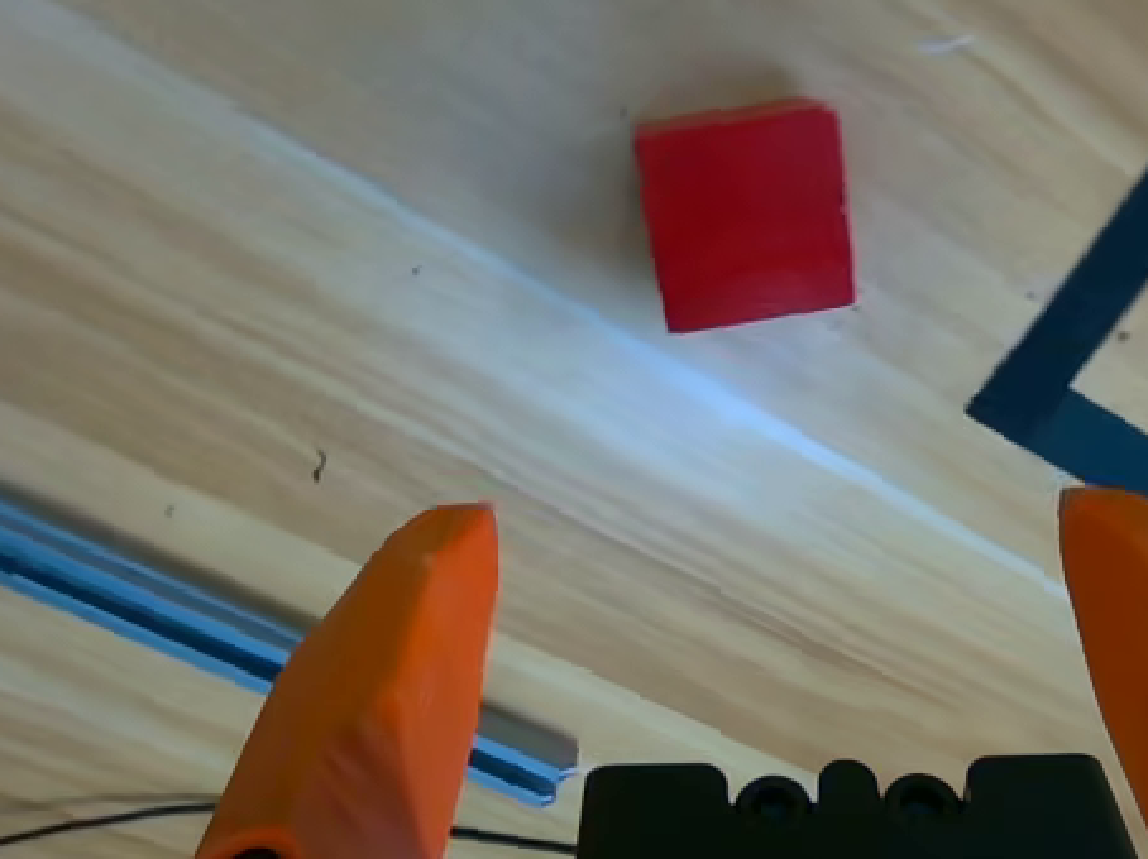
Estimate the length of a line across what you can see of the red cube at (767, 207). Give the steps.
Physical span ≈ 4.1 cm
Opposite edges: (645, 227), (847, 194)
Apparent span = sqrt((847 - 645)^2 + (227 - 194)^2) = 205 px
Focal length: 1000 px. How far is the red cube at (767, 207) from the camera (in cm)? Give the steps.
Depth = focal length * physical span / apparent span = 1000 * 4.1 / 205 = 20.0 cm
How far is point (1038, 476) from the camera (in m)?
0.272
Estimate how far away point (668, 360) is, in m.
0.249
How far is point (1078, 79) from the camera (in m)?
0.231
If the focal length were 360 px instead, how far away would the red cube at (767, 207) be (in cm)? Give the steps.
Depth = focal length * physical span / apparent span = 360 * 4.1 / 205 = 7.2 cm
